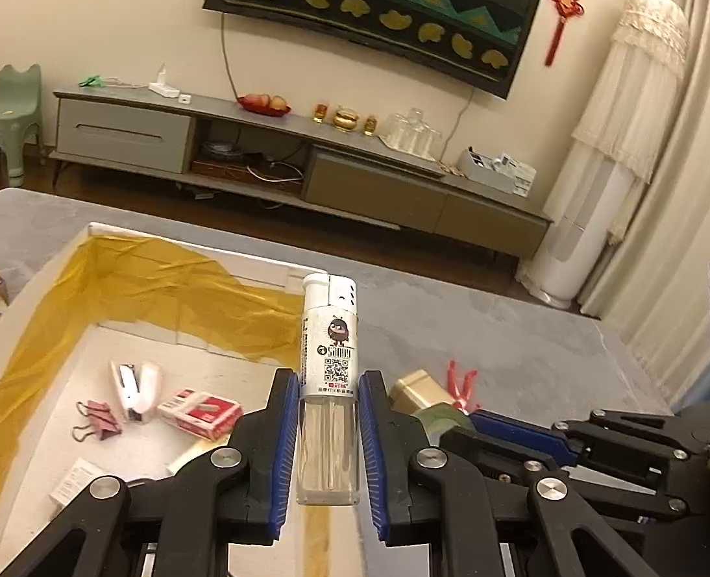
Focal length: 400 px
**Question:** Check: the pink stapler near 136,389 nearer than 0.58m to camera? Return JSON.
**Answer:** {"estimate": true}

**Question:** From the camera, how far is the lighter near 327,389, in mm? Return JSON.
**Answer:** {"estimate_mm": 120}

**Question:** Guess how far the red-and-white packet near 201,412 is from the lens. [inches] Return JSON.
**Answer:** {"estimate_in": 11.0}

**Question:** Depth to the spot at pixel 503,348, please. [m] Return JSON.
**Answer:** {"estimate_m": 0.573}

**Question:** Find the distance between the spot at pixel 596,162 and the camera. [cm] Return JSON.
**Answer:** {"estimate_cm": 159.4}

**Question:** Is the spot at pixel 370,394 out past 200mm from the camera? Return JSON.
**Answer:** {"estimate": false}

